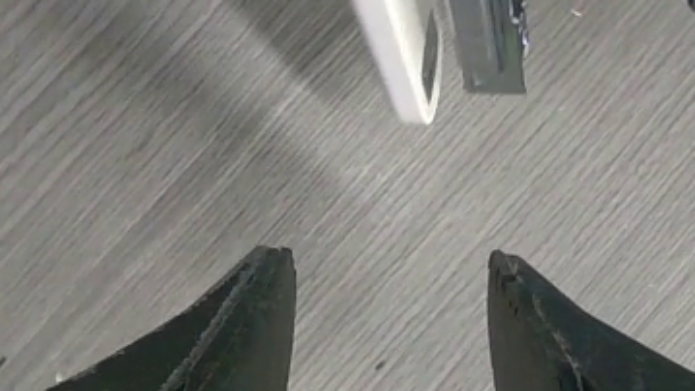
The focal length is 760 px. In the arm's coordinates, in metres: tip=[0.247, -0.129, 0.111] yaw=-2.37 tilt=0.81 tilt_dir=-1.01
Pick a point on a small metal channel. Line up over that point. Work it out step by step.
Small metal channel: at (481, 26)
Going straight down, the gripper lands at: (325, 204)
Offset right in the image ≈ 0.018 m
Offset up in the image ≈ 0.046 m
Image right, in the arm's axes = (cos(yaw), sin(yaw)) = (cos(-2.37), sin(-2.37)) = (-0.717, -0.697)
Image up, in the arm's axes = (-sin(yaw), cos(yaw)) = (0.697, -0.717)
Move = offset right × image right + offset up × image up = 0.018 × (-0.717, -0.697) + 0.046 × (0.697, -0.717) = (0.019, -0.046) m
Target = tip + move = (0.247, -0.129) + (0.019, -0.046) = (0.266, -0.175) m
Length of the move = √(0.019² + (-0.046)²) = 0.050 m
Lined up before the move (within 0.02 m)? 0.050 ≥ 0.02, so no
